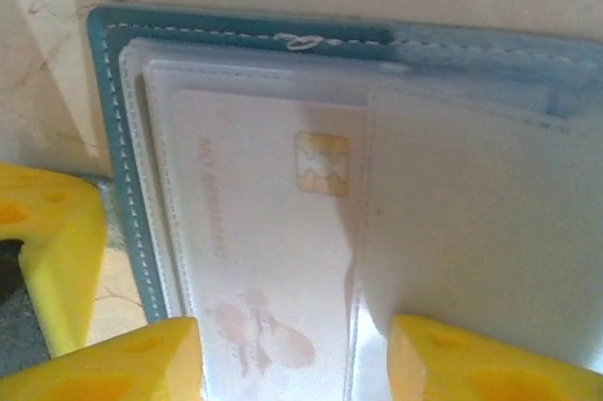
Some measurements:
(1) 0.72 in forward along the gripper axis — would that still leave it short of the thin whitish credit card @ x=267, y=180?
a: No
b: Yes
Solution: a: No
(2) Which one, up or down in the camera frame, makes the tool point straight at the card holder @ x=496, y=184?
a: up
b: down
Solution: a: up
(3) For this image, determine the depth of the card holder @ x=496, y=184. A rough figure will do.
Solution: 3 in
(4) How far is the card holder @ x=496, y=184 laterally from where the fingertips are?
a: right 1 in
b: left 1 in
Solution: a: right 1 in
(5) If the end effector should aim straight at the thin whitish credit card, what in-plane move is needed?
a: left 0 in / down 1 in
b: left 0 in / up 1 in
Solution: b: left 0 in / up 1 in
